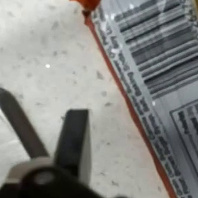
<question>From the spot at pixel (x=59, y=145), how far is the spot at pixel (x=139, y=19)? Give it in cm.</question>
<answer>approx. 5.5 centimetres</answer>
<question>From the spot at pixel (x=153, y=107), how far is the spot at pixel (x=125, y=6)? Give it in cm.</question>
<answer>approx. 3.6 centimetres</answer>
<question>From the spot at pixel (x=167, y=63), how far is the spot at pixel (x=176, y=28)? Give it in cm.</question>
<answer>approx. 1.2 centimetres</answer>
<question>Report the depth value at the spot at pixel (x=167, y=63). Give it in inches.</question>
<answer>approx. 6.6 inches</answer>
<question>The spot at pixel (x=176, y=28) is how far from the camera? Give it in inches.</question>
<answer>approx. 6.4 inches</answer>
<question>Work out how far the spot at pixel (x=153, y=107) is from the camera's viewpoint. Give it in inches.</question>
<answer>approx. 6.8 inches</answer>
